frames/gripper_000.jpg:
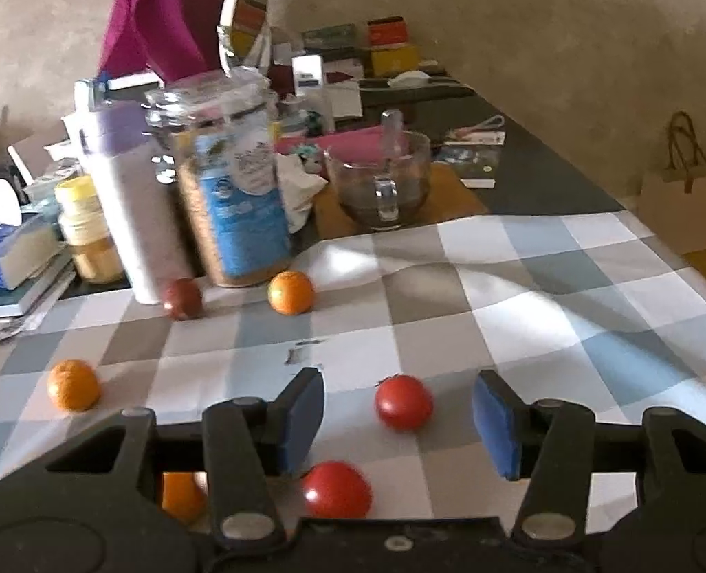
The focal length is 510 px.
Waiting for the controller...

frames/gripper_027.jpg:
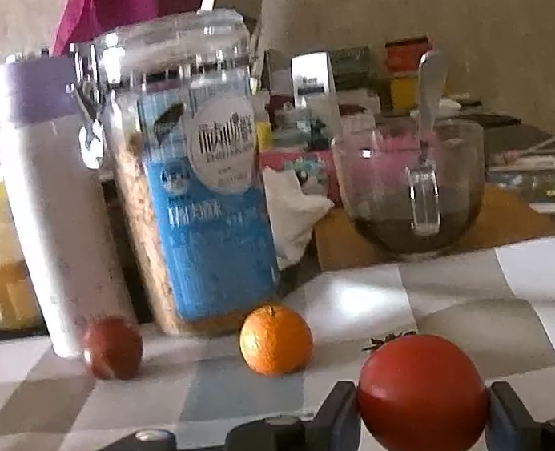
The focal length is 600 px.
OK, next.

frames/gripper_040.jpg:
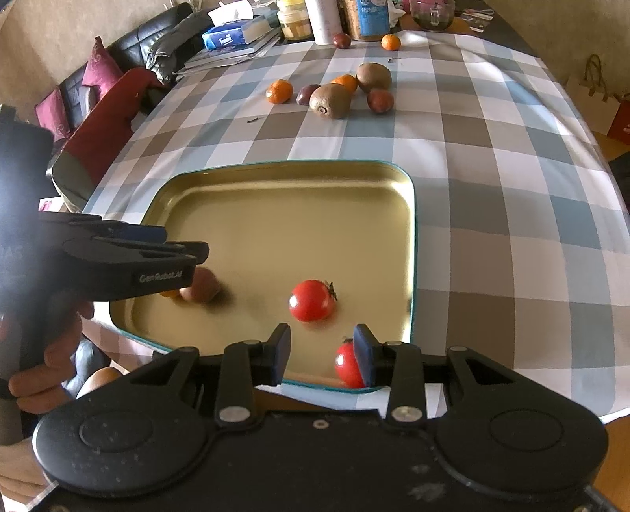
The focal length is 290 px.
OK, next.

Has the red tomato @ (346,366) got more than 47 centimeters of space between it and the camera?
no

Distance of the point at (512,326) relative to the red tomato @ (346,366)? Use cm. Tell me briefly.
Estimated: 14.6 centimeters.

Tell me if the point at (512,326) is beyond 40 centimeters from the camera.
no

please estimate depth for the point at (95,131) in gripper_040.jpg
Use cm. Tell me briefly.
It's roughly 49.3 centimeters from the lens.

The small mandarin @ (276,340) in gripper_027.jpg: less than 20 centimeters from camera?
no

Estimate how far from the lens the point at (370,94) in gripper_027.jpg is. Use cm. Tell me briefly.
134.3 centimeters or so.

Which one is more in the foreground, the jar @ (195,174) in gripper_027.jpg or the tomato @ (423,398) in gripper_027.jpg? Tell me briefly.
Going with the tomato.

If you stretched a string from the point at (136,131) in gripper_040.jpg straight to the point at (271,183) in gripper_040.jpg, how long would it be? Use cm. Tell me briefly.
My estimate is 45.5 centimeters.

